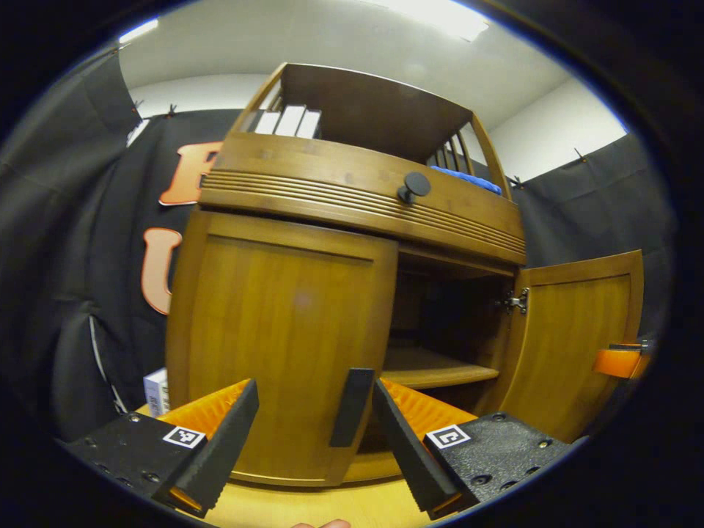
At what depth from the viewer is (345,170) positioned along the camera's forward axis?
291mm

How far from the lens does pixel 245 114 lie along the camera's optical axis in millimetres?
309

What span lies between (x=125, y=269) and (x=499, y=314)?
1.048 metres

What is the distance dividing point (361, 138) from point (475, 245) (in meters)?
0.625

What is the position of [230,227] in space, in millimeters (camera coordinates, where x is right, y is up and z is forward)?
(-136, 48, 238)

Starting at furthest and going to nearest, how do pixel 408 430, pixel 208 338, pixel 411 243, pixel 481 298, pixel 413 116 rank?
pixel 413 116 → pixel 481 298 → pixel 411 243 → pixel 208 338 → pixel 408 430

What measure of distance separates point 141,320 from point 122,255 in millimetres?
263

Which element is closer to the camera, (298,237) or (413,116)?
(298,237)

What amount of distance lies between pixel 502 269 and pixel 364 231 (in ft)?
0.855

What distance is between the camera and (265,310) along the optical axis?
9.42 inches

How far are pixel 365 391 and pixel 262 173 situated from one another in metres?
0.318

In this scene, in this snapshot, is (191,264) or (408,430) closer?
(408,430)

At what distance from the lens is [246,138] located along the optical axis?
269 mm

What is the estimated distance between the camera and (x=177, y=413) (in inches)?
2.62

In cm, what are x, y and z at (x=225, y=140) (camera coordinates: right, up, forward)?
(-17.5, 20.7, 26.0)

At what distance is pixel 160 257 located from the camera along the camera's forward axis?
1.793 feet

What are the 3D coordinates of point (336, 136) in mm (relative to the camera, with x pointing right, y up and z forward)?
(-38, 509, 711)

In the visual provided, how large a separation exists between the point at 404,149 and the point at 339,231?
676mm

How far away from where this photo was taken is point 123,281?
1.653 feet

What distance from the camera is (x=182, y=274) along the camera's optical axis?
215mm

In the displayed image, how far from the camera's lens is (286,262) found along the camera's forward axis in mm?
253

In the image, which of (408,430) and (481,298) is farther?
(481,298)

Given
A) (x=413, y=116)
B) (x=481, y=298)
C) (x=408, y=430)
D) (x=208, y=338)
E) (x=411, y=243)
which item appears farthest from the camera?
(x=413, y=116)
